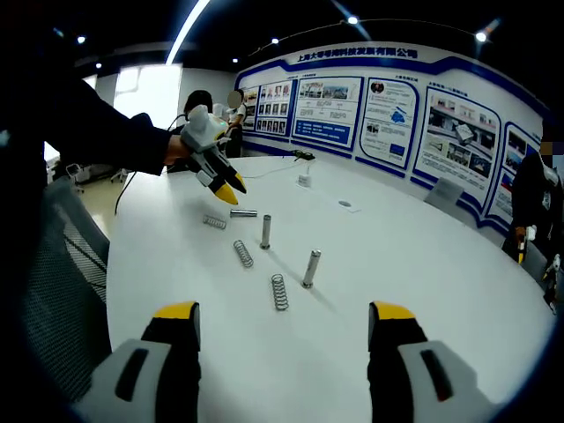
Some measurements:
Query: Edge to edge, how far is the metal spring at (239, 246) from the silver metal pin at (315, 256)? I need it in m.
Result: Approximately 0.073 m
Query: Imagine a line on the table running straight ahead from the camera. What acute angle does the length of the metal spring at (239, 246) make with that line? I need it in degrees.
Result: Approximately 34 deg
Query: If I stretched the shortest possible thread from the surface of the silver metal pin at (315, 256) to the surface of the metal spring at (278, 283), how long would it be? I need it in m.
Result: Approximately 0.026 m
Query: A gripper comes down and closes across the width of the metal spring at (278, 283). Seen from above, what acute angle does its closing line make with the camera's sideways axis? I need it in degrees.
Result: Approximately 11 deg
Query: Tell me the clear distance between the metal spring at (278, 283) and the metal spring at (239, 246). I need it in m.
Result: Approximately 0.036 m
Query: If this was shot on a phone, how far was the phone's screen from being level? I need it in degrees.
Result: Approximately 65 deg
